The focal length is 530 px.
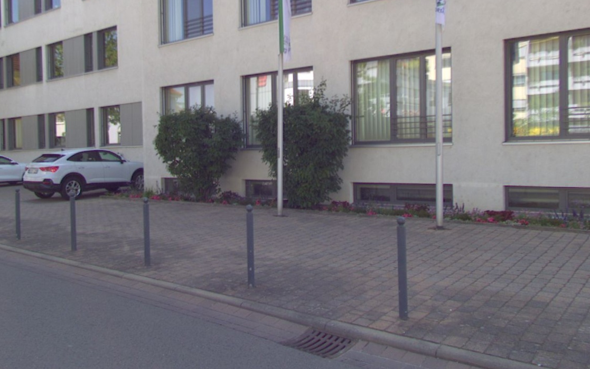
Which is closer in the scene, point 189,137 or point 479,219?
point 479,219

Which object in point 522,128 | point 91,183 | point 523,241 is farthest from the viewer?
point 91,183

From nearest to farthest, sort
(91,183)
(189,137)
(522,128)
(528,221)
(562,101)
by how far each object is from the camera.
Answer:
(528,221) → (562,101) → (522,128) → (189,137) → (91,183)

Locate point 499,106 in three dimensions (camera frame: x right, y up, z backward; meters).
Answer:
(3.96, 1.50, -10.67)

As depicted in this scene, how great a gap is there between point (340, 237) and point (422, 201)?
3.70m

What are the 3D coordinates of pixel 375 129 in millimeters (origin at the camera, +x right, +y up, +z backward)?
(1930, 1308, -12945)

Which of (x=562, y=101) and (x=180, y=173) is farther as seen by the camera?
(x=180, y=173)

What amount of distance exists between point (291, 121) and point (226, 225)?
255 centimetres

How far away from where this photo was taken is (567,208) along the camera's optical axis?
33.8 ft

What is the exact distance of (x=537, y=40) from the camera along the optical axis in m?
10.7

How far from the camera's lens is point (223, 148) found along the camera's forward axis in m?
13.0

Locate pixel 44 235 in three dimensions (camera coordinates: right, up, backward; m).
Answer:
(-4.66, -0.93, -9.46)

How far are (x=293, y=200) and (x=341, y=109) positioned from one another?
97.1 inches

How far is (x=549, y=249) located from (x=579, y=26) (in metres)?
4.57

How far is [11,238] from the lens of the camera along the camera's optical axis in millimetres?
9166

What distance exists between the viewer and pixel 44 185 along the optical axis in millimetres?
15084

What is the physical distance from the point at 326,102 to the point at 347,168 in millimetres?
1651

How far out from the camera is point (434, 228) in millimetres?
9294

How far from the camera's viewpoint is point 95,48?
22.2 meters

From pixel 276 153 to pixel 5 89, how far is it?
2205 centimetres

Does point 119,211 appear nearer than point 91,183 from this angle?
Yes

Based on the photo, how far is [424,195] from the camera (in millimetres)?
12713

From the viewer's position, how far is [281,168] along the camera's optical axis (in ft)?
36.1
